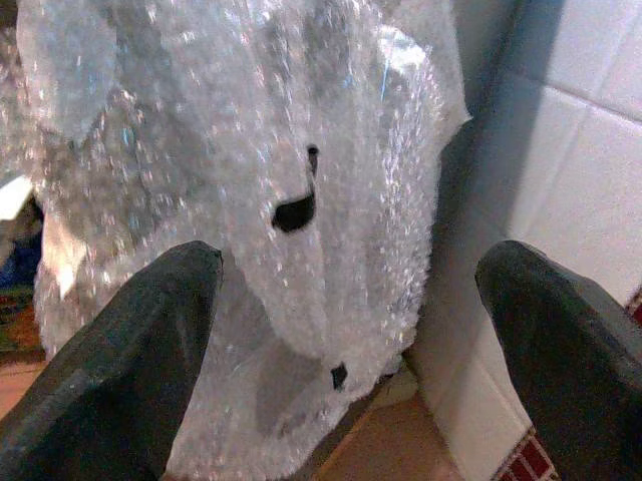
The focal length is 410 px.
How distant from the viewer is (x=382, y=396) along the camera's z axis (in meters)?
0.886

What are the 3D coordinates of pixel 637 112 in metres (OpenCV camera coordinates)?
(0.339, -0.132, 0.430)

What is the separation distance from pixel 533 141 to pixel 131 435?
0.619 metres

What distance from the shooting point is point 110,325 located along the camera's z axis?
6.4cm

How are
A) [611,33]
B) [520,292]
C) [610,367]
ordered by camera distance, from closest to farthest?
[610,367]
[520,292]
[611,33]

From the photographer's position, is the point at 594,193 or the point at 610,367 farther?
the point at 594,193

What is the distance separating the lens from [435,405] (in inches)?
34.09

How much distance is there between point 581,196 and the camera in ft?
1.627

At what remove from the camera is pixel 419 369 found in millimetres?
904

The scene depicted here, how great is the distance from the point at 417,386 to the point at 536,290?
91.5cm

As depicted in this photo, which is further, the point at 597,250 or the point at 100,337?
the point at 597,250

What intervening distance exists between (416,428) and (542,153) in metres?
0.629

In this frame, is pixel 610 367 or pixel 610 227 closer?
pixel 610 367

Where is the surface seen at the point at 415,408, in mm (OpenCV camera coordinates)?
(218, 386, 909)

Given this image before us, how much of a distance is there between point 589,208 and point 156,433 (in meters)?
0.550

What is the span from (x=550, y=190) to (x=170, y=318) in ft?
1.905

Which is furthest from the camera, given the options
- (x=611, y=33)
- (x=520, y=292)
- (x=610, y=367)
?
(x=611, y=33)

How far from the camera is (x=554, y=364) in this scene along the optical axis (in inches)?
2.90

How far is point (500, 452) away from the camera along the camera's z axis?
2.225ft

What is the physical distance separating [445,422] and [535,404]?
0.869 metres

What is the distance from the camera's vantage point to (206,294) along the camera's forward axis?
91mm

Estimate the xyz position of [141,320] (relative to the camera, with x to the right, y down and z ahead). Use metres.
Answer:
(-0.028, 0.013, 0.065)

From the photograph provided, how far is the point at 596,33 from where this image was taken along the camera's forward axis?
47.0 cm
